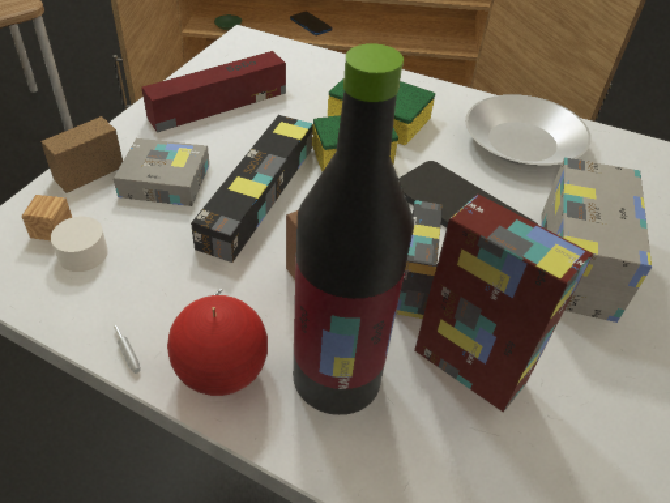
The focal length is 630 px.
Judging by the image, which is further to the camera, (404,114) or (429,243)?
(404,114)

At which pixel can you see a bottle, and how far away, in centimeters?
[351,246], 38.6 centimeters

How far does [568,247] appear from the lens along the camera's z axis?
1.457 feet

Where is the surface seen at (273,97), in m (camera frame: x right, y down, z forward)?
(-0.083, -0.208, 0.847)

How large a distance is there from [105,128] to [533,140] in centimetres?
51.1

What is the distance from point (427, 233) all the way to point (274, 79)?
1.204ft

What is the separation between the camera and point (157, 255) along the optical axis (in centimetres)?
63.3

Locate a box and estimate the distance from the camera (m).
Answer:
(252, 188), 0.654 m

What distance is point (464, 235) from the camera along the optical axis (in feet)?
1.500

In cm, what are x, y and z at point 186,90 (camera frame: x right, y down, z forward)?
(-18.4, -19.9, 76.3)

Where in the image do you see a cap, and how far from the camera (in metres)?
(80, 243), 0.598 metres

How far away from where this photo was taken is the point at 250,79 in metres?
0.805

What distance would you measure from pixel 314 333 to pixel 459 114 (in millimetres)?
483

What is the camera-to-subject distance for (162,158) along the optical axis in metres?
0.698

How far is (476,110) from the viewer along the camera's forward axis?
809 mm

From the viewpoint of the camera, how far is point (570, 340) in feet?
1.952

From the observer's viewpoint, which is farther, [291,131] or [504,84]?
[504,84]

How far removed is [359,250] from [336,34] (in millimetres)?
1673

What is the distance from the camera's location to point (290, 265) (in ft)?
2.026
